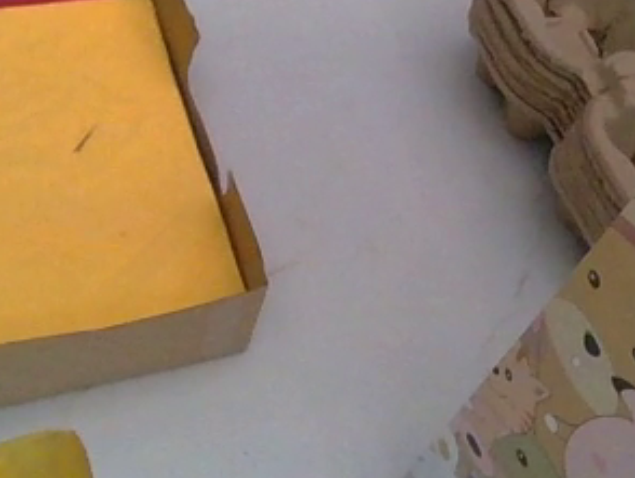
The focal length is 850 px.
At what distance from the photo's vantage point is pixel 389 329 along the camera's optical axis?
41.1 cm

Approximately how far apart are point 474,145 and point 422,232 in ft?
0.245

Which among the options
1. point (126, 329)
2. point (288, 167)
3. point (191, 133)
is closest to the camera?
point (126, 329)

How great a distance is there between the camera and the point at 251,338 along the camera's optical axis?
1.241 feet

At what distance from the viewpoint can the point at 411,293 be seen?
1.394 feet

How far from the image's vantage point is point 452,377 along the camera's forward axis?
405 millimetres

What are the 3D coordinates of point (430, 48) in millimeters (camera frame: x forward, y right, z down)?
(525, 72, -120)

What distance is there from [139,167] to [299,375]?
0.121 m

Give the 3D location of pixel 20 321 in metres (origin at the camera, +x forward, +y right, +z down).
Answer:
(0.353, -0.119, 0.032)

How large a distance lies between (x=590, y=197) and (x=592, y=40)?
13.1 centimetres

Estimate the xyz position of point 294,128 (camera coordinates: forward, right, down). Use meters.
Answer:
(0.466, -0.012, -0.061)

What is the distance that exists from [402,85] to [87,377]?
0.254 m

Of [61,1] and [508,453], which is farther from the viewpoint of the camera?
[61,1]

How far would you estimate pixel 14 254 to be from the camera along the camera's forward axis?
1.204 ft

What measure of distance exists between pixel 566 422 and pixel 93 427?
0.201 meters

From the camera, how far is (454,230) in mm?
452

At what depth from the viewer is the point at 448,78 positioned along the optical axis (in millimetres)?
513

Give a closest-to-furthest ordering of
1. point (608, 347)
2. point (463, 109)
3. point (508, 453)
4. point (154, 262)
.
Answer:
point (608, 347)
point (508, 453)
point (154, 262)
point (463, 109)

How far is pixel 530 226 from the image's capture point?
0.466 metres

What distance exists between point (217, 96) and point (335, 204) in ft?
0.299

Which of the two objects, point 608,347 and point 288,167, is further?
point 288,167

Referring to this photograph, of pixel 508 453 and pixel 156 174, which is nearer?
pixel 508 453

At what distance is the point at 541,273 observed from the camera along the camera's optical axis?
0.450 m
